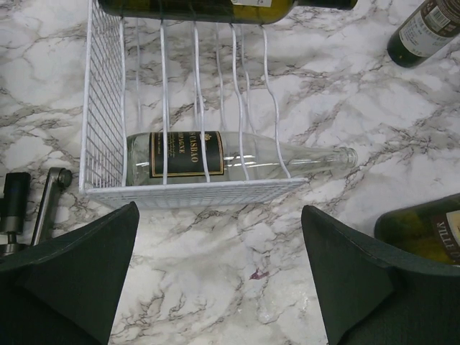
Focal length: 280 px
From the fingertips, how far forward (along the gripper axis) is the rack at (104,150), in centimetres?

Roughly 12.7 cm ahead of the tips.

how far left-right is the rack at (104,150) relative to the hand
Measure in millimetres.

126 mm to the left to line up with the rack at (104,150).

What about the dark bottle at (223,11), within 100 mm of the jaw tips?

no

